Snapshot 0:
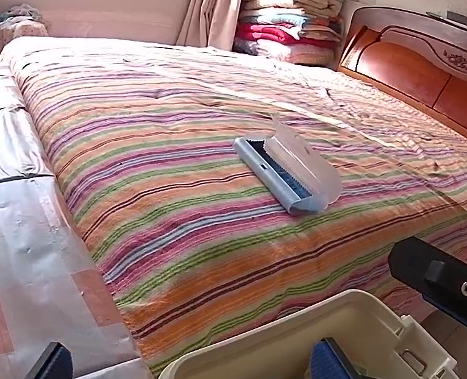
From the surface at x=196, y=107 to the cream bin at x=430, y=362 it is 550 mm.
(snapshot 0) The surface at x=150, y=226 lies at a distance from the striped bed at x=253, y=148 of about 209 mm.
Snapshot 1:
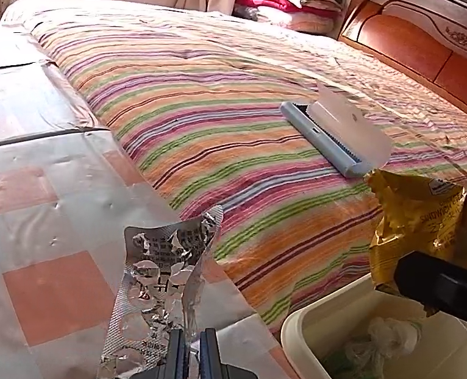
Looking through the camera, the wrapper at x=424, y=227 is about 142 mm away.
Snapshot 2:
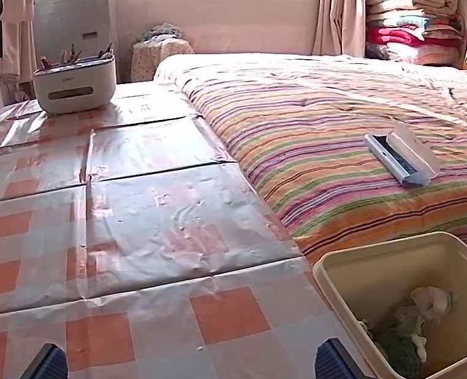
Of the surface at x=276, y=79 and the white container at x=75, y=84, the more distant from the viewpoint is the surface at x=276, y=79.
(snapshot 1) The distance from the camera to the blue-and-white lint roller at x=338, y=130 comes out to 474 mm.
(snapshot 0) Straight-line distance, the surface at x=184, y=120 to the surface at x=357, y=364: 435 mm.
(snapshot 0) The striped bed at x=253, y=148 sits 498 mm from the camera.
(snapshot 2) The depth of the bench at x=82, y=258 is 369 mm.
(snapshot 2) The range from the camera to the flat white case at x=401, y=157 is 594 mm.
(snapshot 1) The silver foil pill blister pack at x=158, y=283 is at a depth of 139 mm.
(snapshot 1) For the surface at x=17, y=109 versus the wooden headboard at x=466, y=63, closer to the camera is the surface at x=17, y=109.
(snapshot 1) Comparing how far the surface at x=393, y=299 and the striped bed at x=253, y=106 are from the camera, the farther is the striped bed at x=253, y=106.
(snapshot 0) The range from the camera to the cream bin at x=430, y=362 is 266 mm.
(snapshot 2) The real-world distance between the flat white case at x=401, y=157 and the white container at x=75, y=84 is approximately 713 mm.
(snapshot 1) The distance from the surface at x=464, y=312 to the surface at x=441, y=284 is 14 mm.
